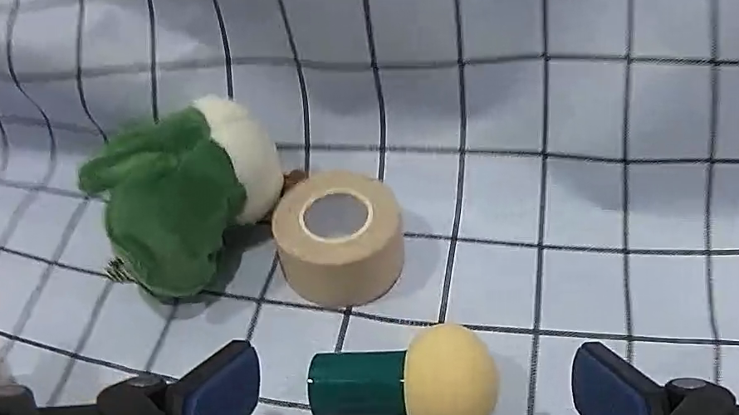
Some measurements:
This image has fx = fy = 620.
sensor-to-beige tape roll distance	8.2 inches.
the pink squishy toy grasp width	Not in the image.
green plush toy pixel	[173, 210]
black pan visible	NO.
